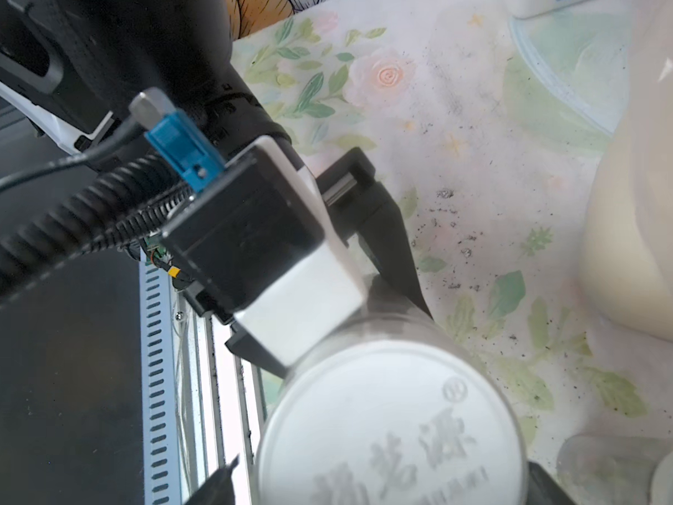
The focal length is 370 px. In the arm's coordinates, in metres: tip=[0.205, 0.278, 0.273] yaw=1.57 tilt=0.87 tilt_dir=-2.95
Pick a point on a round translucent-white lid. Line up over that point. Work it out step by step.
Round translucent-white lid: pixel (388, 458)
Going straight down, the gripper lands at: (375, 483)
Offset right in the image ≈ 0.007 m
Offset up in the image ≈ 0.006 m
Image right, in the arm's axes = (cos(yaw), sin(yaw)) = (cos(1.57), sin(1.57)) = (0.001, 1.000)
Image up, in the arm's axes = (-sin(yaw), cos(yaw)) = (-1.000, 0.001)
Move = offset right × image right + offset up × image up = 0.007 × (0.001, 1.000) + 0.006 × (-1.000, 0.001) = (-0.006, 0.007) m
New position = tip + move = (0.205, 0.278) + (-0.006, 0.007) = (0.199, 0.285) m
Length of the move = √((-0.006)² + 0.007²) = 0.009 m
Lined up before the move (within 0.02 m)? 0.009 < 0.02, so yes
